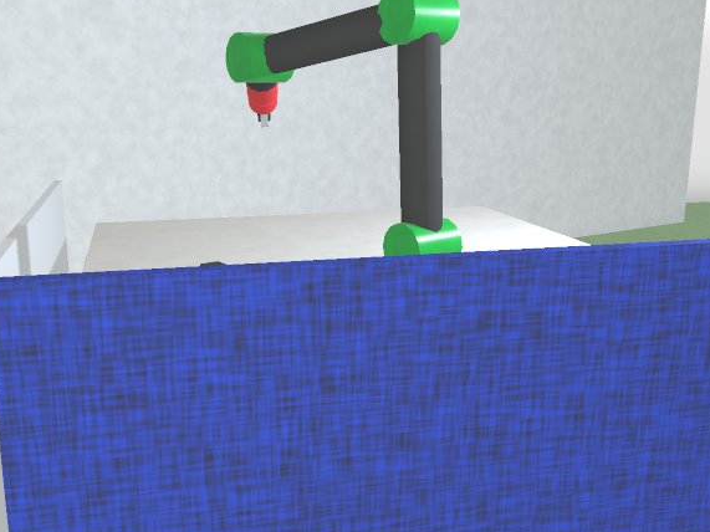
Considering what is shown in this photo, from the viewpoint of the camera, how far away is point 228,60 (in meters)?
1.526

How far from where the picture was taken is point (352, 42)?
139.1 centimetres

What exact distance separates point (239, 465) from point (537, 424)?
12.72 inches

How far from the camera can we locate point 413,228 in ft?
4.507

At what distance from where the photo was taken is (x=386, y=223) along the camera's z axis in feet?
7.217

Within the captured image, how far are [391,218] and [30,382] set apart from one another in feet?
5.366

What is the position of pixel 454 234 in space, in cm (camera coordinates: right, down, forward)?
(17.5, -5.6, 141.3)

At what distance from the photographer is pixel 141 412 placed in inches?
29.44

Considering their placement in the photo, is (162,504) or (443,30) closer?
(162,504)

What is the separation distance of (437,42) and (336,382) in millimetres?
751

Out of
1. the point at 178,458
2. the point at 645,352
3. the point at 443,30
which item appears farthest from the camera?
the point at 443,30

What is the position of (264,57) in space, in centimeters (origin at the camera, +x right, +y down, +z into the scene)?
(-17.1, -39.2, 147.9)

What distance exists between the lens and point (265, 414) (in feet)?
2.566

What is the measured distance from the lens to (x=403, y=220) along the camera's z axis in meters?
1.401

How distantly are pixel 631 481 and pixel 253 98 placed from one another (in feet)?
3.501

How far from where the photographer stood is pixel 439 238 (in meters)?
1.388

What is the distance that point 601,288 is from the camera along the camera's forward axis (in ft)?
2.788

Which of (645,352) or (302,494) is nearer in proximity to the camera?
(302,494)

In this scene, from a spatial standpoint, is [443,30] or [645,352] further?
[443,30]

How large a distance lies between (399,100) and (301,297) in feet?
2.278

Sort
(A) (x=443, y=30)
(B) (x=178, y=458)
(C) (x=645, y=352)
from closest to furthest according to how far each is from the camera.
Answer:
(B) (x=178, y=458) < (C) (x=645, y=352) < (A) (x=443, y=30)

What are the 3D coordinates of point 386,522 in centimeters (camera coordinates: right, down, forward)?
(3.3, 27.3, 84.6)

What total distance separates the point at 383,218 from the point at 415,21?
1.019 m
